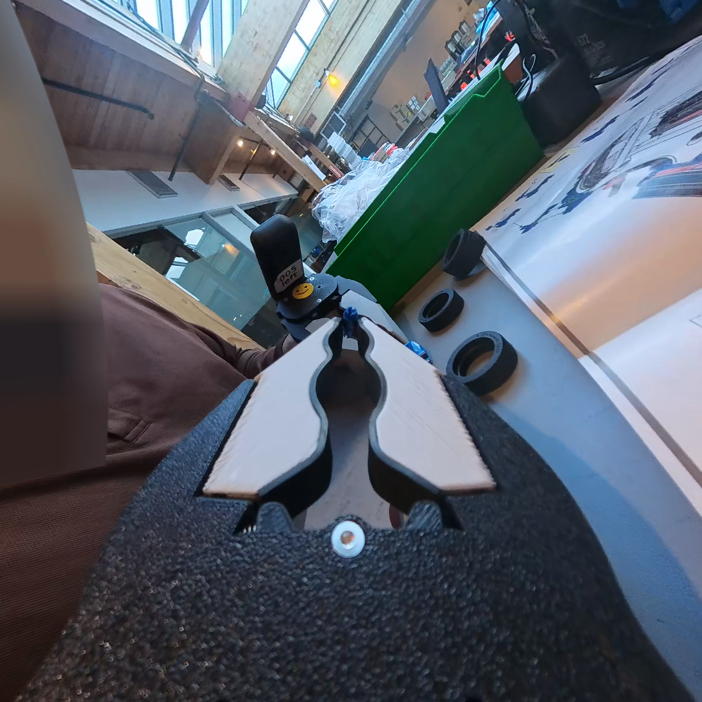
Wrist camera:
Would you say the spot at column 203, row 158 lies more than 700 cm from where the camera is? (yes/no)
no
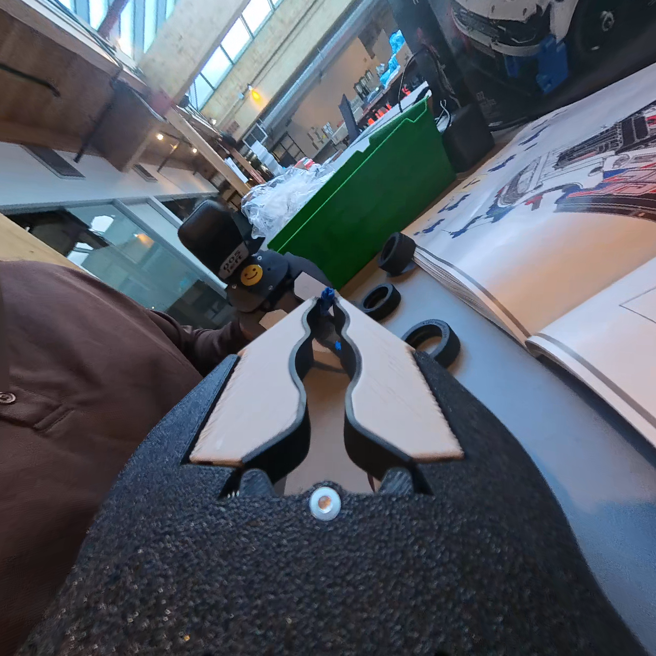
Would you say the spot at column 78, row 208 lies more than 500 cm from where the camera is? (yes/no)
no
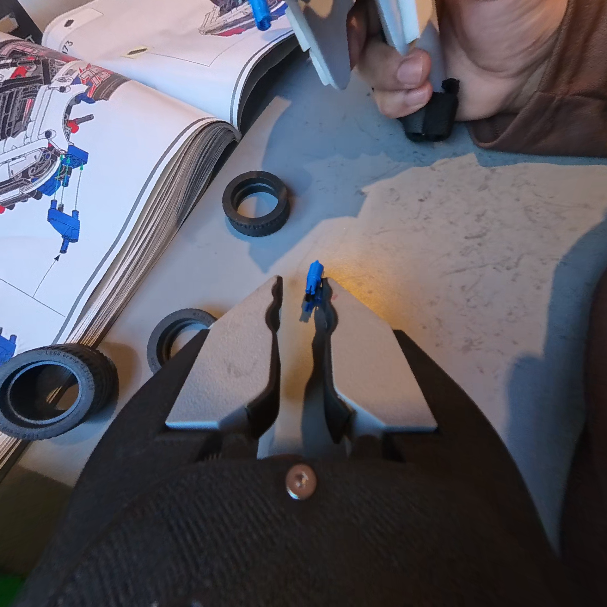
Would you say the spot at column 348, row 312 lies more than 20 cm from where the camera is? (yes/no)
no
